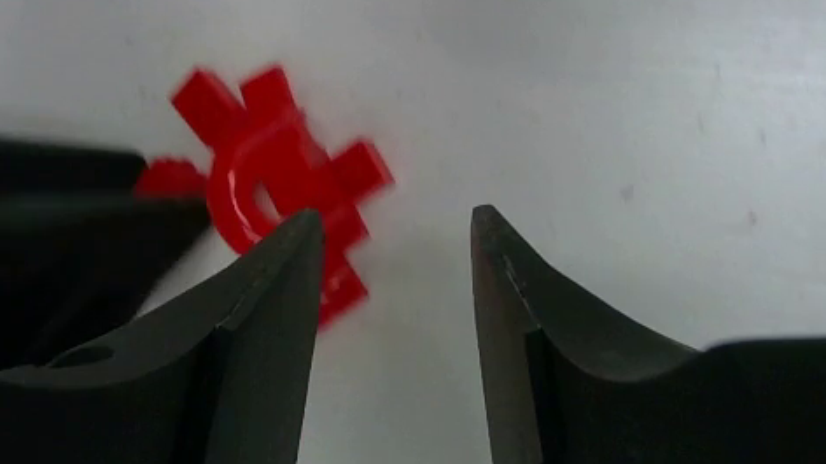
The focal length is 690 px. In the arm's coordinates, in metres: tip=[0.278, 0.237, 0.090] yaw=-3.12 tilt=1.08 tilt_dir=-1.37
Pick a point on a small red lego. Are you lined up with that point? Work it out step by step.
Small red lego: at (259, 137)
Going straight down, the gripper lands at: (471, 231)
Error right in the image ≈ -0.063 m
Error up in the image ≈ 0.030 m
Image right, in the arm's axes = (cos(yaw), sin(yaw)) = (cos(-3.12), sin(-3.12)) = (-1.000, -0.022)
Image up, in the arm's axes = (-sin(yaw), cos(yaw)) = (0.022, -1.000)
Move = error right · image right + error up · image up = -0.063 · (-1.000, -0.022) + 0.030 · (0.022, -1.000) = (0.064, -0.029) m
New position = tip + move = (0.278, 0.237) + (0.064, -0.029) = (0.342, 0.208) m
Length of the move = √(0.064² + (-0.029)²) = 0.070 m
Lined up (within 0.02 m)? 0.070 ≥ 0.02, so no
